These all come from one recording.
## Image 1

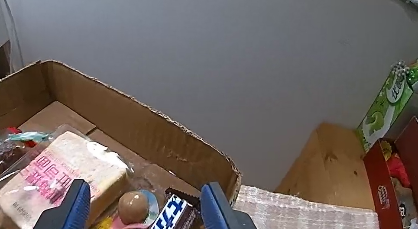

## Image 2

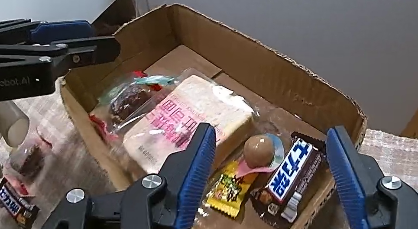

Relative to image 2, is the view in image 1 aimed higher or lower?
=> higher
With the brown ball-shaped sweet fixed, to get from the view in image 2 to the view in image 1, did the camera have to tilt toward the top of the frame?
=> yes
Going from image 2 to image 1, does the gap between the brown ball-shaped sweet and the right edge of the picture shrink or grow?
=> grow
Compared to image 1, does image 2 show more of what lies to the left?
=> yes
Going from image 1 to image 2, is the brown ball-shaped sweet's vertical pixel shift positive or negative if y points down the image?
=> negative
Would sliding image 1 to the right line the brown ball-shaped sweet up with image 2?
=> yes
